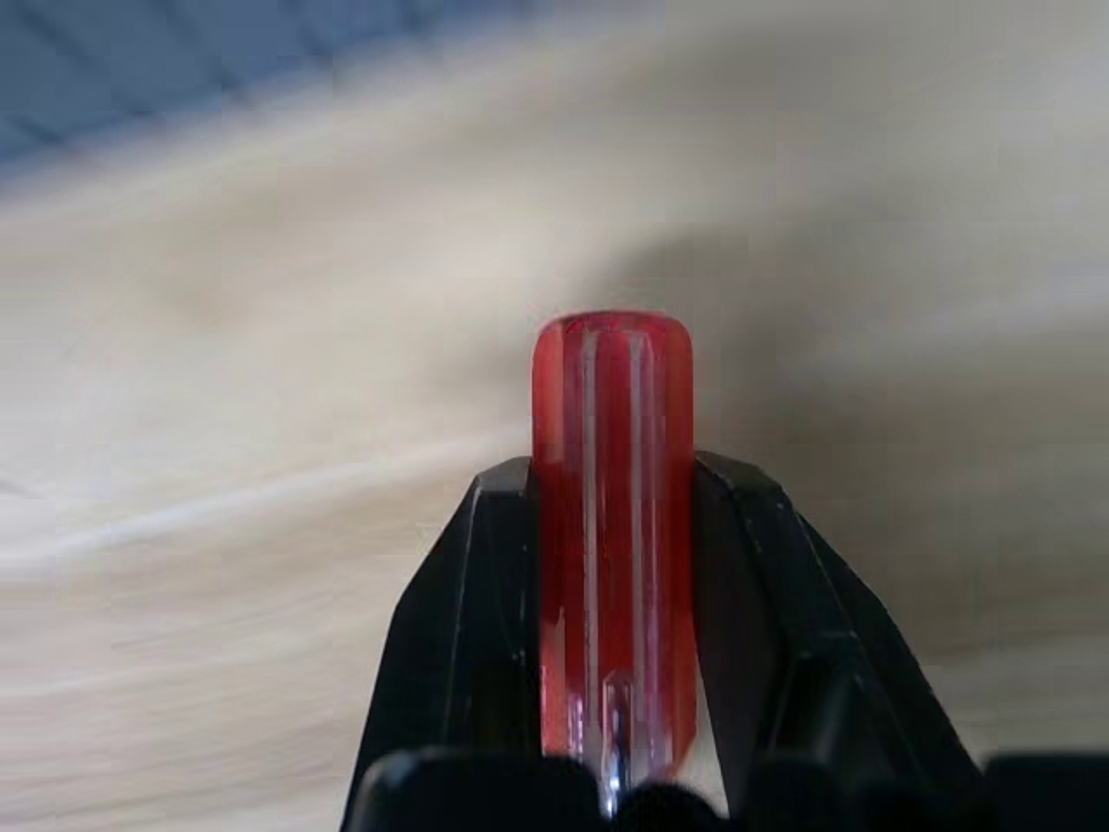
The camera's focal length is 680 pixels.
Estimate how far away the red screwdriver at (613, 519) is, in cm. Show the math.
Real size ~ 6.6 cm
Endpoints: (612, 311), (616, 792)
Size in the image = sqrt((616 - 612)**2 + (792 - 311)**2) = 481 px
Distance = focal length * real size / size in the image = 680 * 6.6 / 481 = 9.3 cm
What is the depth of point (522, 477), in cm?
9.1
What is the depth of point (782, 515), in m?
0.078
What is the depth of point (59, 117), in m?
0.169
